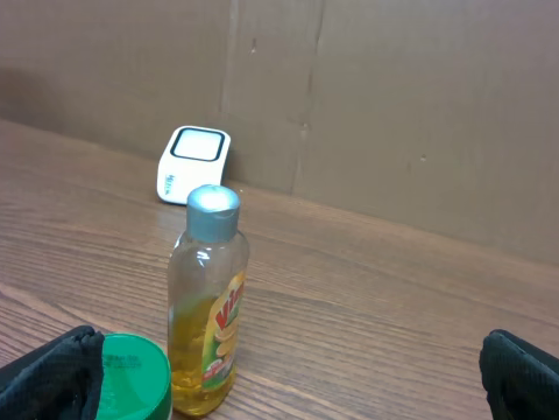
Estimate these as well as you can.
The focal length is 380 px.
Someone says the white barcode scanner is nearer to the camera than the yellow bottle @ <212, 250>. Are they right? no
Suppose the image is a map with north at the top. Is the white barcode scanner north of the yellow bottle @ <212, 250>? yes
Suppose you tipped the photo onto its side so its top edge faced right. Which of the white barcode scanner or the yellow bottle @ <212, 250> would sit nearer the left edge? the yellow bottle
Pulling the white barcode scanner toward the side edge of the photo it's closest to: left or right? left
